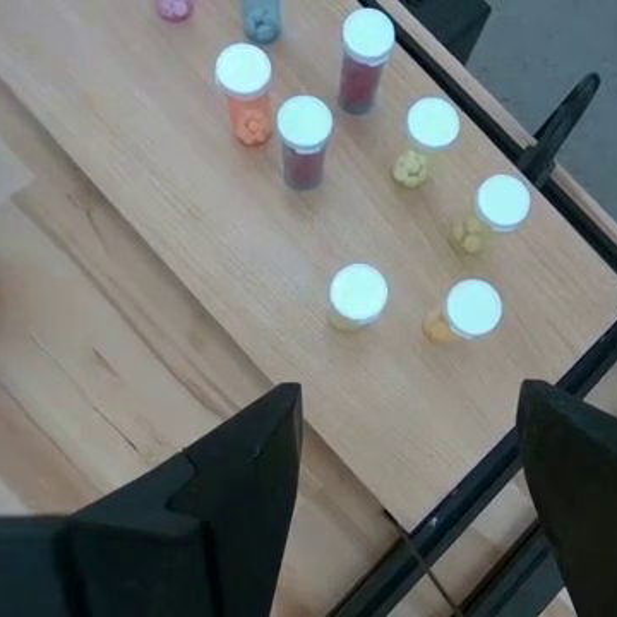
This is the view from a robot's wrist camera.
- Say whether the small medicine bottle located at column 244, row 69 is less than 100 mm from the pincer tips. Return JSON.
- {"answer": false}
